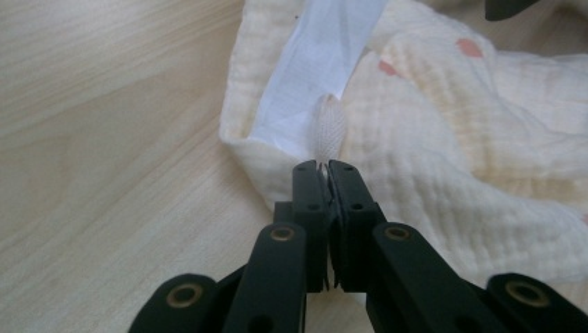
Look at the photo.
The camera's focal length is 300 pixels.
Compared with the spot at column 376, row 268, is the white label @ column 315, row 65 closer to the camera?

no

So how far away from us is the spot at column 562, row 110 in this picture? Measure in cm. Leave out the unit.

17.0

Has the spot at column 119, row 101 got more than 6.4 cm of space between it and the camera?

yes

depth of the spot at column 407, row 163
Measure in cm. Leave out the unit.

10.5

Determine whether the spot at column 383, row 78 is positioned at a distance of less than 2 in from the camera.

no

